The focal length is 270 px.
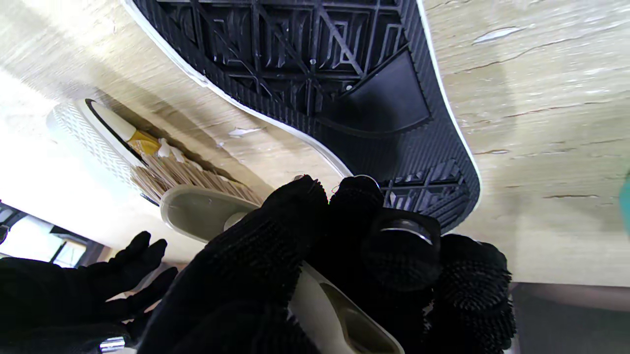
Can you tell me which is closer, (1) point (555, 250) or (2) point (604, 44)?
(2) point (604, 44)

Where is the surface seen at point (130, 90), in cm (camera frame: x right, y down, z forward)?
(-14.5, -7.9, 21.8)

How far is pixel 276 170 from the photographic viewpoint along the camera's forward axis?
0.912 feet

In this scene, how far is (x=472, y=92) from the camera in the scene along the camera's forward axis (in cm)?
15.6

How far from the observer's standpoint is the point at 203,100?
8.31 inches

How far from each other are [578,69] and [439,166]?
0.084 meters

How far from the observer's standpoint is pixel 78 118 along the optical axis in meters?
0.193

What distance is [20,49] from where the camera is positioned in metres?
0.203

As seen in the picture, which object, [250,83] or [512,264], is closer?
[250,83]

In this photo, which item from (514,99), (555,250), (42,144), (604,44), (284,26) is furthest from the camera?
(42,144)

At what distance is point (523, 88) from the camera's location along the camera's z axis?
0.485 ft

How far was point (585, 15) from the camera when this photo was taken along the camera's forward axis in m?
0.114

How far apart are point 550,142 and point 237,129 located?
22.8cm

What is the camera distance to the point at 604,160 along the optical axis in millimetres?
175

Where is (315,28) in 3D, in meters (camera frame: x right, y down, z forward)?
(0.003, -0.056, 0.094)

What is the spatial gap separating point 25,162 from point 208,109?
15.51 inches

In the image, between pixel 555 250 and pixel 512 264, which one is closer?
pixel 555 250

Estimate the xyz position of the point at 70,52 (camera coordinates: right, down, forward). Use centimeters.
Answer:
(-17.5, -10.0, 19.5)

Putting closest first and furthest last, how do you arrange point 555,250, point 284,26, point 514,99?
point 284,26
point 514,99
point 555,250

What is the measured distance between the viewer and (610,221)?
0.226m

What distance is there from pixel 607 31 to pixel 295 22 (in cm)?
14.0

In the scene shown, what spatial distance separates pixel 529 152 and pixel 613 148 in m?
0.043

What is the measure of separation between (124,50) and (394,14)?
0.605ft
